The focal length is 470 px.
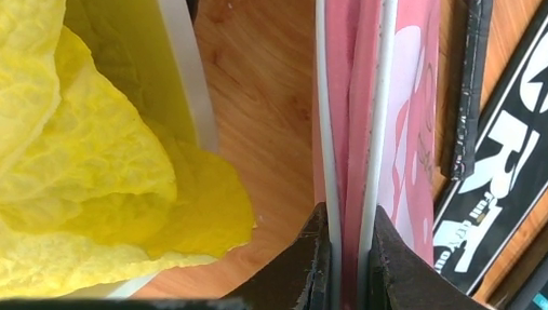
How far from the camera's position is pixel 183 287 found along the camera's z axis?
310 millimetres

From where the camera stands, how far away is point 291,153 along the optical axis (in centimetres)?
30.8

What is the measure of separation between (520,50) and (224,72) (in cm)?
27.6

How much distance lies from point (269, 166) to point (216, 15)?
10.1 centimetres

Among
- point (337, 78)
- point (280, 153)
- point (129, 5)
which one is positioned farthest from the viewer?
point (280, 153)

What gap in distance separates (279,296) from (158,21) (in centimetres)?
10.3

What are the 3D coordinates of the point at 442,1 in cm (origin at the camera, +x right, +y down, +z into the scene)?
(11.8, -10.9, 31.4)

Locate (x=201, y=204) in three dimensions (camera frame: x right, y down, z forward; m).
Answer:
(-0.023, 0.016, 0.159)

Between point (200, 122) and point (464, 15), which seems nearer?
point (200, 122)

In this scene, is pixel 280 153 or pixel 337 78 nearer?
pixel 337 78

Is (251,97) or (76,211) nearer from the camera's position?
(76,211)

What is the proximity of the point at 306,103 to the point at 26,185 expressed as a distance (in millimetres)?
193

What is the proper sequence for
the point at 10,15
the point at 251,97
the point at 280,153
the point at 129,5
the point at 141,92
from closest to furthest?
the point at 10,15 < the point at 129,5 < the point at 141,92 < the point at 251,97 < the point at 280,153

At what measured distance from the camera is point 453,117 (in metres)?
0.360

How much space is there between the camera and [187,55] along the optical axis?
158 millimetres

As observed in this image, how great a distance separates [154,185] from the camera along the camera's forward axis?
5.04 inches

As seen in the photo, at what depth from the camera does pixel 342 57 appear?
141 millimetres

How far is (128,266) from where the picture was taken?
138 millimetres

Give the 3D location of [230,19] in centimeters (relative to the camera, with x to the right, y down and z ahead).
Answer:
(-2.1, -7.0, 24.8)

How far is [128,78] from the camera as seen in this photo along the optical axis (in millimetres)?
190

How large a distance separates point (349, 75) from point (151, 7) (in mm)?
63

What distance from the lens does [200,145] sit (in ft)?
0.568

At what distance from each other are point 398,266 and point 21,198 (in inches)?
3.69
